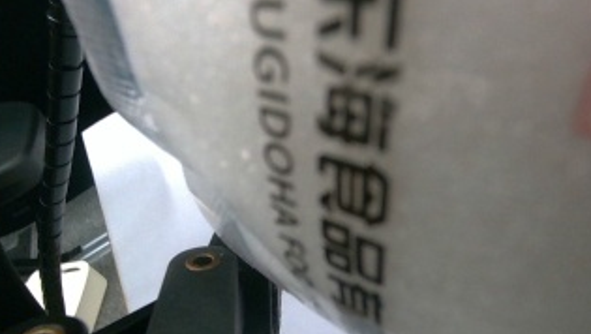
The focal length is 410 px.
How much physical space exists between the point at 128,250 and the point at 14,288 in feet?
0.311

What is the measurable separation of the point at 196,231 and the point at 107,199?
9.3cm

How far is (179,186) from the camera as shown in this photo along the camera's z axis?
0.289 meters

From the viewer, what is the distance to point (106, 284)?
1.123m

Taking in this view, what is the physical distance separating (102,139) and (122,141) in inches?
1.00

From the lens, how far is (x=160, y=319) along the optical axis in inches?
2.75

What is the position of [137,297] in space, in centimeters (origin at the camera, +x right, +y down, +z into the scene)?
(-9.2, 7.7, 24.0)

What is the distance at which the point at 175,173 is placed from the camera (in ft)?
0.979

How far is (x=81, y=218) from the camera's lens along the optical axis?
1.301 metres

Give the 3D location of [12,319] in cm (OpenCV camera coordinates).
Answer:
(-20.6, 11.2, 30.0)

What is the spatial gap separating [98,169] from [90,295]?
869 millimetres

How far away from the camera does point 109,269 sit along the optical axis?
1.141 metres

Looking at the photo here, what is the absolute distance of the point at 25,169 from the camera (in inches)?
8.60

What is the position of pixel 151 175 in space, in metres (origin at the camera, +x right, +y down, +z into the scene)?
(-0.107, 0.006, 0.307)

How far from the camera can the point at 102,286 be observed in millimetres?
1104

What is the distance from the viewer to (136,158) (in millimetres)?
326
